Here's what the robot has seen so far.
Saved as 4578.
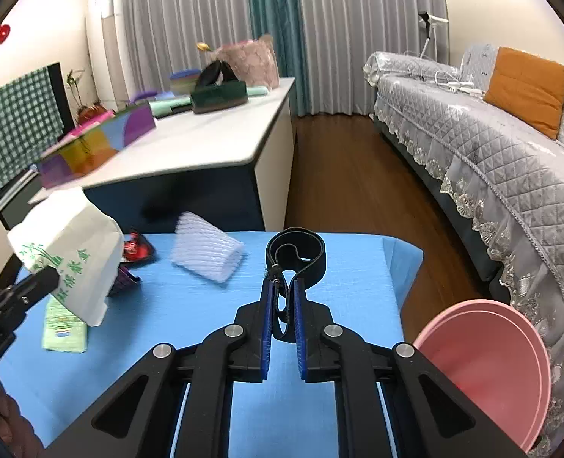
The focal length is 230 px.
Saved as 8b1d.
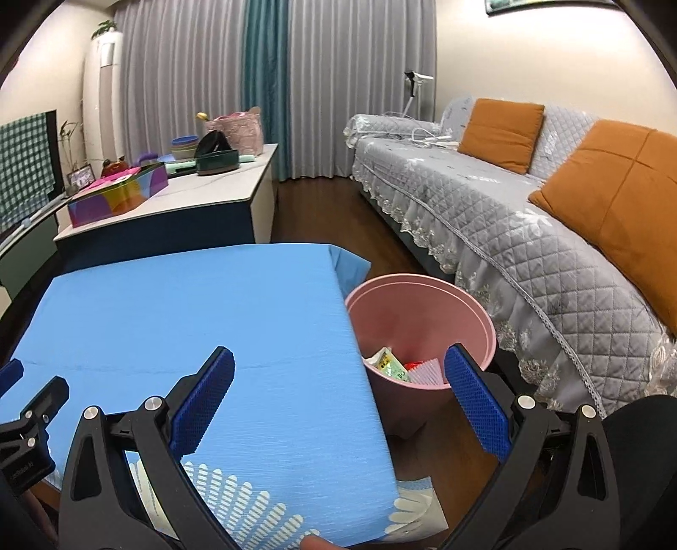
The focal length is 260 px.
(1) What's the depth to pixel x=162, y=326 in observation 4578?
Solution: I'd say 0.197 meters.
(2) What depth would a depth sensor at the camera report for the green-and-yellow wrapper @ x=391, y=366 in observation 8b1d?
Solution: Roughly 0.472 meters from the viewpoint.
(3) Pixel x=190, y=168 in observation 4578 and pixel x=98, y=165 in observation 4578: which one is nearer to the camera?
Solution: The closer one is pixel x=190, y=168 in observation 4578.
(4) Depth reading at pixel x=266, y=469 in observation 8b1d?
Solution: 0.174 meters or so.
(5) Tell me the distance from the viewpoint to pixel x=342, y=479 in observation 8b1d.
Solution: It's about 0.170 meters away.
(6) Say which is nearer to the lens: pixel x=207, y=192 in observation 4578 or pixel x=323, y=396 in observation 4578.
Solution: Pixel x=323, y=396 in observation 4578 is closest.
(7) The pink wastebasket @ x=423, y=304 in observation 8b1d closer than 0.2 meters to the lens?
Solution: no
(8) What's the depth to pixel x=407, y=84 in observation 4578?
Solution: About 0.842 meters.
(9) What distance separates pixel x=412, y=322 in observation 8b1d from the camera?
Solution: 0.513 meters, roughly.
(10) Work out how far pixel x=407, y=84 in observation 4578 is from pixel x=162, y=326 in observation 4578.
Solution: roughly 1.252 meters
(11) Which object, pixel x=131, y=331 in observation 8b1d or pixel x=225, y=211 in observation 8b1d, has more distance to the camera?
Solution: Probably pixel x=225, y=211 in observation 8b1d.
